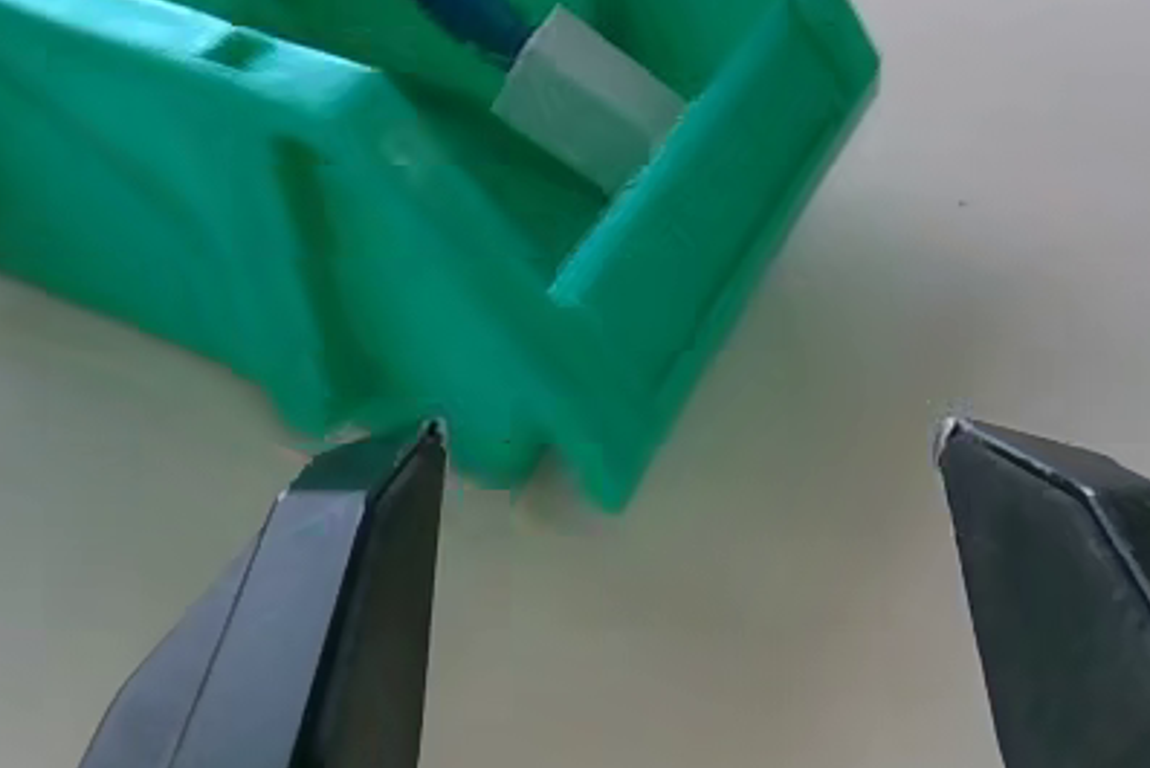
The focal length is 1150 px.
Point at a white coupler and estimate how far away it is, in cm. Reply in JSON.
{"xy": [598, 97], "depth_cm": 21.5}
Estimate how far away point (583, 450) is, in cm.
16.4
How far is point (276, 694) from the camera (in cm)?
6.4
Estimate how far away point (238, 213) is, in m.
0.167
